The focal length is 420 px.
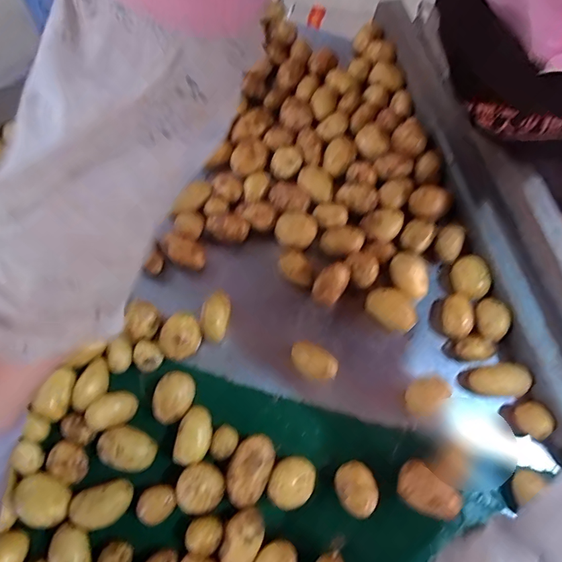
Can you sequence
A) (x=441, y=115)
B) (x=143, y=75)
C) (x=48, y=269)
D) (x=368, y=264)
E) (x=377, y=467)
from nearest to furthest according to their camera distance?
(x=143, y=75) → (x=48, y=269) → (x=377, y=467) → (x=368, y=264) → (x=441, y=115)

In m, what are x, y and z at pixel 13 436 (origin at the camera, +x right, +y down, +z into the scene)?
(-0.197, 0.115, 0.292)

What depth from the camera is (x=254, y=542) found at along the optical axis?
36.6cm

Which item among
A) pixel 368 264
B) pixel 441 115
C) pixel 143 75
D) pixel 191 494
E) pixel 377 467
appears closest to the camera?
pixel 143 75

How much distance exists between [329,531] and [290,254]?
295 mm

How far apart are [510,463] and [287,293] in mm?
301

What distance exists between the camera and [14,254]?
0.237 m

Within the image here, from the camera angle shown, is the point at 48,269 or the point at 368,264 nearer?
the point at 48,269

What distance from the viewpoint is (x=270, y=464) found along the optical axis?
0.395 meters

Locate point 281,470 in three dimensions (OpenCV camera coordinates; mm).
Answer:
(0, 184, 395)

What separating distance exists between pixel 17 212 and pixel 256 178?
1.102 ft

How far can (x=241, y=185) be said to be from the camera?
532 millimetres

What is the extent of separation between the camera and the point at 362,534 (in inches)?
15.76

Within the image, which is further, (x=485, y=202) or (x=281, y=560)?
(x=485, y=202)

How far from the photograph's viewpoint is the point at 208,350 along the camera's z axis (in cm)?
46.2

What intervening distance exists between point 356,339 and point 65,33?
385 mm

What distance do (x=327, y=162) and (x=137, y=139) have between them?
1.187ft

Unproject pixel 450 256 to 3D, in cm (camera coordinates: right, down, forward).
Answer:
(20.4, -2.9, 51.9)

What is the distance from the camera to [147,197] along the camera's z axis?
0.250 meters

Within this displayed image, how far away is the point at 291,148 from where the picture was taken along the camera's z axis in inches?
21.51

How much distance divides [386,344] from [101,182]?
35.8cm

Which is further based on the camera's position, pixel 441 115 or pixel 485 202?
pixel 441 115

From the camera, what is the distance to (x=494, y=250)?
0.508 meters
